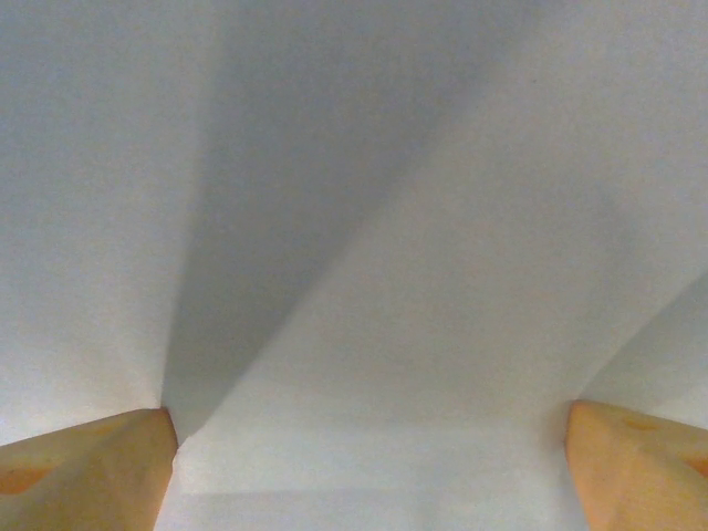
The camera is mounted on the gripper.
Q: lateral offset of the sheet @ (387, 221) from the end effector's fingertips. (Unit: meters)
right by 0.004
